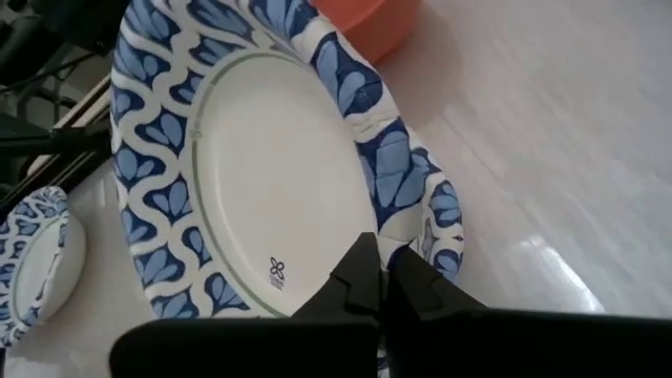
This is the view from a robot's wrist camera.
[request] Work out how far the patterned plate seen at (263, 180) is from the camera's viewpoint. In cm, please.
[reply] 17.0
[request] Work out how far the spot at (119, 88) is from the camera's viewpoint. In cm, please.
[reply] 16.2
[request] Work out how far the spot at (305, 33) is from the camera's viewpoint. In cm, please.
[reply] 9.6
[request] Work out how far the spot at (305, 128) is from the camera's viewpoint. In cm, please.
[reply] 15.3
[request] Work out how far the spot at (447, 129) is from the camera's viewpoint. In cm, please.
[reply] 25.6
